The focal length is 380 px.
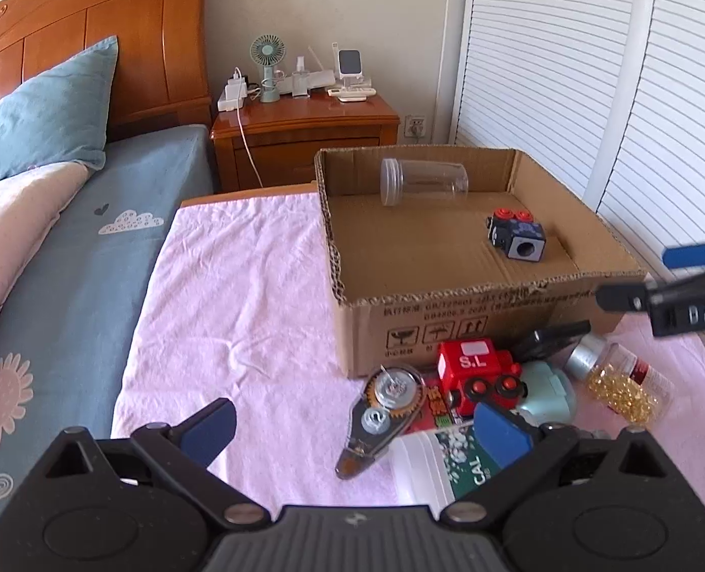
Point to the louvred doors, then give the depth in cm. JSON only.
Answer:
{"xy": [639, 100], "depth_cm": 46.6}

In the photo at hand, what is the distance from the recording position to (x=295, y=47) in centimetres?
104.2

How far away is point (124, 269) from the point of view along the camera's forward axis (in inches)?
19.14

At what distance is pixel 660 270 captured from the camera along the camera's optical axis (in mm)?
501

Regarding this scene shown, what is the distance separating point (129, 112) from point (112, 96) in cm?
8.1

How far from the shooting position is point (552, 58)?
0.698m

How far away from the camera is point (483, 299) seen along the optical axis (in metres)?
0.225

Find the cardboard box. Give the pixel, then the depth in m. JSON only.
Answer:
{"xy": [461, 302], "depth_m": 0.224}

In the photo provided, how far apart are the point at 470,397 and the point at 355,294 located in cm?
13.1

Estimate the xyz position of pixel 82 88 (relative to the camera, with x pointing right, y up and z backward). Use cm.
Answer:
(-68.2, 52.0, -68.3)

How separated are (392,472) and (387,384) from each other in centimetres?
5.7

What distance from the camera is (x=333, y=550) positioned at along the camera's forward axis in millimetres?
45

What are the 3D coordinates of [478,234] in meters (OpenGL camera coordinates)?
(0.130, 0.055, -0.379)

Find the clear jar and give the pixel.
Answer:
(422, 181)

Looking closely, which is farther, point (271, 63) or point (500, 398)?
point (271, 63)

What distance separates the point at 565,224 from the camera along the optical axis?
1.141 feet

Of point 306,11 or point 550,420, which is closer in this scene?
point 550,420

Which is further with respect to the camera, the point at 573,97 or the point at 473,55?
the point at 473,55

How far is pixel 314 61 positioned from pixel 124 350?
3.572ft

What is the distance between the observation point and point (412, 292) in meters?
0.308
